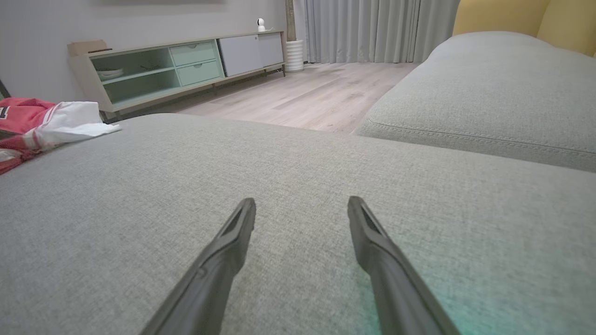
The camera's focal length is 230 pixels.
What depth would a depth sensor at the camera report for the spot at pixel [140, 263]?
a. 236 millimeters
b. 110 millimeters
b
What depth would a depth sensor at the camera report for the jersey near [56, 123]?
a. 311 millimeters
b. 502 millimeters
a
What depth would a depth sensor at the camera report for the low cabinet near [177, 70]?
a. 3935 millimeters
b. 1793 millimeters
b
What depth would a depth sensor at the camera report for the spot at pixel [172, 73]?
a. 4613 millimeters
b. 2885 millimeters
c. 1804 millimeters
c
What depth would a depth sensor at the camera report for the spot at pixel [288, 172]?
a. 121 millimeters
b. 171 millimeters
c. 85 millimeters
b
